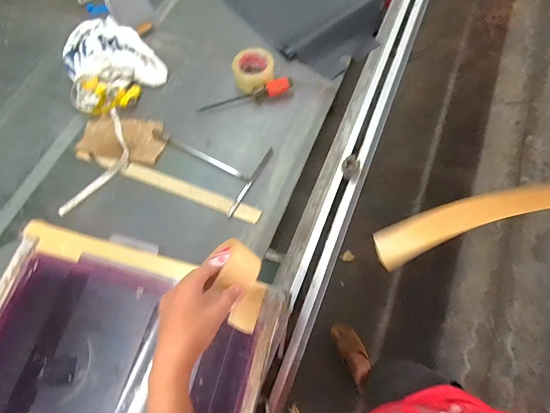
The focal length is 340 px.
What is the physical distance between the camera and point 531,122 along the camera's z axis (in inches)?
63.74

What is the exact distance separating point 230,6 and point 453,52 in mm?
1430

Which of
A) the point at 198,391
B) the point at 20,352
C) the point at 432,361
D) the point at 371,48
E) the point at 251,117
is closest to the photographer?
the point at 198,391

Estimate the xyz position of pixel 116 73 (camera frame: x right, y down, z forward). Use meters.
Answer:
(-0.405, -0.339, 0.856)

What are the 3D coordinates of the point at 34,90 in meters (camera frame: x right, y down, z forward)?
(-0.611, -0.295, 0.853)

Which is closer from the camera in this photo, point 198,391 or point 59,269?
point 198,391

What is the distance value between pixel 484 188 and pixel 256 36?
1162mm

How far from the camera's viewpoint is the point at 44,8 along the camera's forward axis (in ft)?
3.167

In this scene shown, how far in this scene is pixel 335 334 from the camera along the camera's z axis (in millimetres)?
1313

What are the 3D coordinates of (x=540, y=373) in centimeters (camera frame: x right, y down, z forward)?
(94.3, 59.4, 119.2)

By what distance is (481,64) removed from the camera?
1843mm

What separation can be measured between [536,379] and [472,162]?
85.5 centimetres

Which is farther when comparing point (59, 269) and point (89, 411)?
point (59, 269)

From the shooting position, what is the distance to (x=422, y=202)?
5.255 ft

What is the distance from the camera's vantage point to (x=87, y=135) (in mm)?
820

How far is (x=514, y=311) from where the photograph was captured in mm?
1290

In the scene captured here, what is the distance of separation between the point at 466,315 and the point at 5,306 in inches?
55.84

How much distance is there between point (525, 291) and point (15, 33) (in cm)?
188.8

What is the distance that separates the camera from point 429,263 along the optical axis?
1.330 meters

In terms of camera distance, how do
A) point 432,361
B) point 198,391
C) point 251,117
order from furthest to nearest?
point 432,361 > point 251,117 > point 198,391

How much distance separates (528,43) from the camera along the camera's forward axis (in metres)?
1.825

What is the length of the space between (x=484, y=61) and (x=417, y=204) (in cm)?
94.0

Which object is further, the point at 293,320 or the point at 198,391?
the point at 293,320
